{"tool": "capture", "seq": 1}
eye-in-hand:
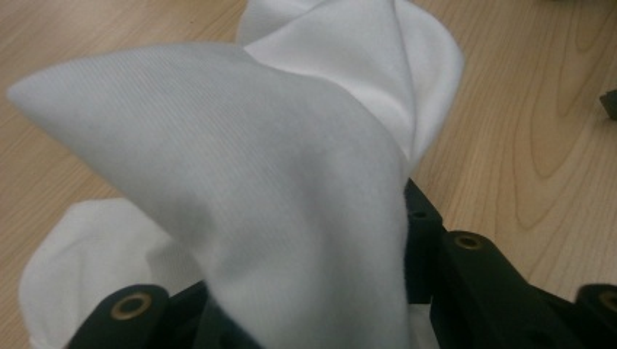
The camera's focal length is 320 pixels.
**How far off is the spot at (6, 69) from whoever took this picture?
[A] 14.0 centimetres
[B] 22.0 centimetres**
[B]

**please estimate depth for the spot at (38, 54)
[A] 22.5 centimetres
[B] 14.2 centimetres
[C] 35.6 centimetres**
[A]

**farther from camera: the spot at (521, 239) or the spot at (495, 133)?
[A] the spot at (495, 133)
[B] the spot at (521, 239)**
[A]

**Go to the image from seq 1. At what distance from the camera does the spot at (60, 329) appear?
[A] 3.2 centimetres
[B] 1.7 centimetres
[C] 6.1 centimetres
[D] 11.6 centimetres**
[D]

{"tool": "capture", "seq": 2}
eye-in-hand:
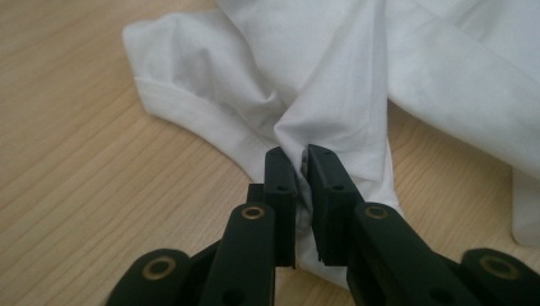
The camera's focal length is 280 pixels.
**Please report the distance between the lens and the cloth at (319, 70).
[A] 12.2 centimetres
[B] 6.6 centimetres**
[A]

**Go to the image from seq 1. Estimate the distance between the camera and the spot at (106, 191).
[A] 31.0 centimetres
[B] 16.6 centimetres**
[B]

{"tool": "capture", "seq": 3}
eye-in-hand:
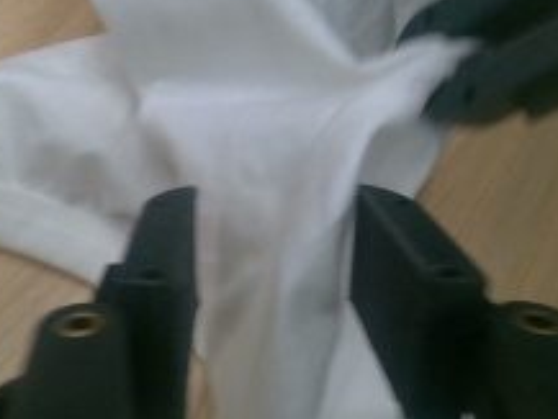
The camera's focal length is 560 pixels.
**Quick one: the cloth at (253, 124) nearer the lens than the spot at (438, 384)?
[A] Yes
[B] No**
[B]

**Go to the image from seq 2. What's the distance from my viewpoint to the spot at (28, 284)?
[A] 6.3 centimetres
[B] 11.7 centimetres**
[B]

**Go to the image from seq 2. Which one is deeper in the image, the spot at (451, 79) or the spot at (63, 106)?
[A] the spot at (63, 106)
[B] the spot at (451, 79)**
[A]

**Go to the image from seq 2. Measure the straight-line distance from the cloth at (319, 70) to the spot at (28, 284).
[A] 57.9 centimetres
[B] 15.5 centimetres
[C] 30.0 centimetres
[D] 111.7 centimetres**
[B]

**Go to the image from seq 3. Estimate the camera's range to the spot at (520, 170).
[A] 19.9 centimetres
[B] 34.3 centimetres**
[A]

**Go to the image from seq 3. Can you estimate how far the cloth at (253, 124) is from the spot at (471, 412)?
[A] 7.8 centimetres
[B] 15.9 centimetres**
[A]

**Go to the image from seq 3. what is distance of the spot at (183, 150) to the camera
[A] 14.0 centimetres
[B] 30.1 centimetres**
[A]

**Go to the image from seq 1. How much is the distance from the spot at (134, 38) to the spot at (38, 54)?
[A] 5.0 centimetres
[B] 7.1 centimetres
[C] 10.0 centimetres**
[B]

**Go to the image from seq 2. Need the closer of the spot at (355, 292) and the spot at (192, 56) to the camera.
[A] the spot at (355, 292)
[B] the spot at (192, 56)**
[A]

